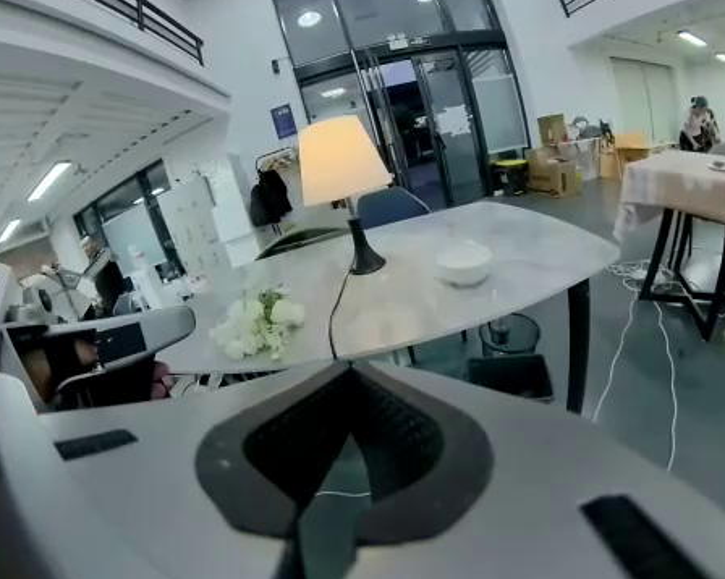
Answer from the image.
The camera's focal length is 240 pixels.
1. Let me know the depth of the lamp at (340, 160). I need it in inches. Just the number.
17.7
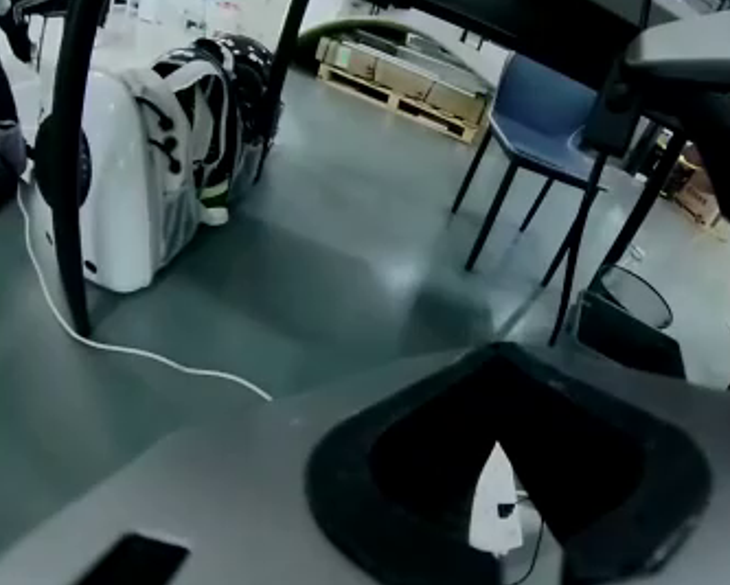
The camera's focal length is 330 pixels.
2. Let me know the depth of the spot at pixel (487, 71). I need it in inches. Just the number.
63.8
